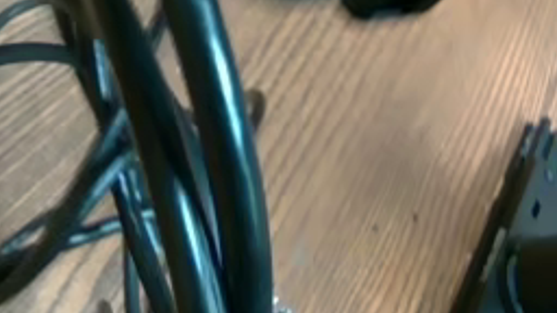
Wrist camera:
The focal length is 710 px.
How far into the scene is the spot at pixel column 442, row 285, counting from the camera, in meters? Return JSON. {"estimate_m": 0.453}
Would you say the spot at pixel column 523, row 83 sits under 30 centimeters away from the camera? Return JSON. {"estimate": false}
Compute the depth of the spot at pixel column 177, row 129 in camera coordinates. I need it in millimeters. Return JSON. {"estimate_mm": 77}
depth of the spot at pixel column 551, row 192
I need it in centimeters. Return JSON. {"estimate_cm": 50.8}
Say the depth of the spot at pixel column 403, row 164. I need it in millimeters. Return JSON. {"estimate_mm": 464}
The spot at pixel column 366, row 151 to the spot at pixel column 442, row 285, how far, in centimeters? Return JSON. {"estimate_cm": 9.7}
